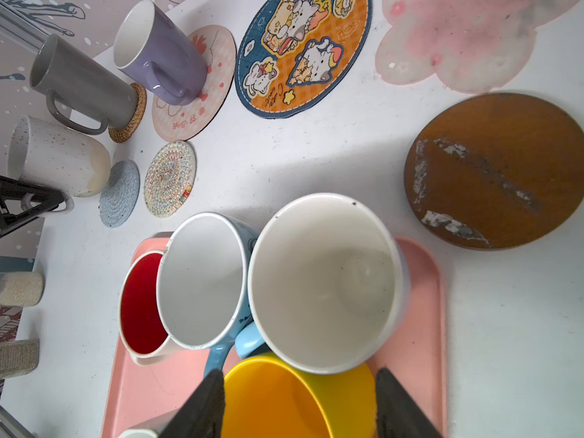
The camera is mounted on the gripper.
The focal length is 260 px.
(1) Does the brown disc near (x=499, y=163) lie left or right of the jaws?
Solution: right
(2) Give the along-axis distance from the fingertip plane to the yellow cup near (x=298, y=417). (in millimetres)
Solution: 67
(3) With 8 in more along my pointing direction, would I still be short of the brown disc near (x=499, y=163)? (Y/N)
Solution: N
